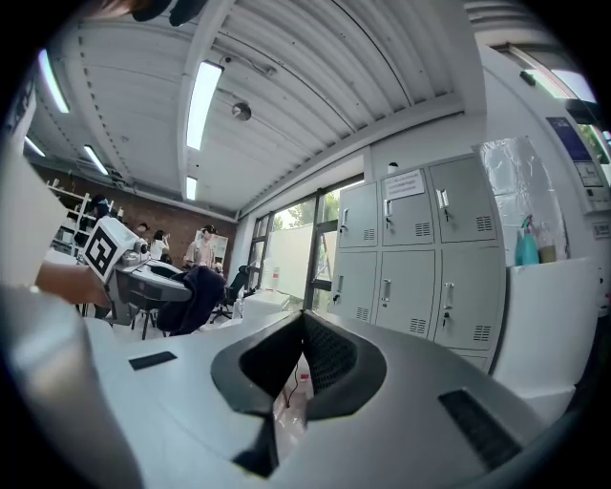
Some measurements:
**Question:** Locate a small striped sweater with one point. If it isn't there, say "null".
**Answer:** null

**Question:** Would you say the spot at (218, 222) sits under 3.3 m away from the camera? (yes/no)
**Answer:** No.

